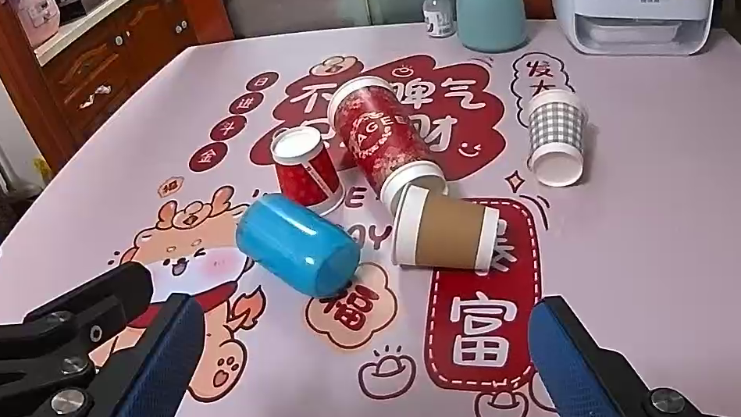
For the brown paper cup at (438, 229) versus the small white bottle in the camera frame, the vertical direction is down.
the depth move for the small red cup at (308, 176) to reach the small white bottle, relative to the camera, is farther
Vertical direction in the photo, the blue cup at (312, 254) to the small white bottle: up.
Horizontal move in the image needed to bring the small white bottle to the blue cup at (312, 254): left.
